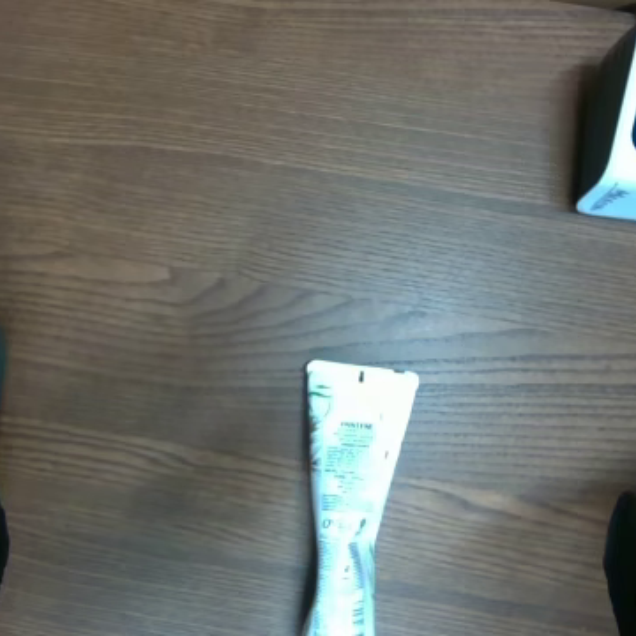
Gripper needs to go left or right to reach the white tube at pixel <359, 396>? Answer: Right!
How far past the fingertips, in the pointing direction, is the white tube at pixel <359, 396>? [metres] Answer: 0.260 m from the fingertips.
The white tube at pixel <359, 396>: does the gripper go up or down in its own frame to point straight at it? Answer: It's down in the gripper's frame.
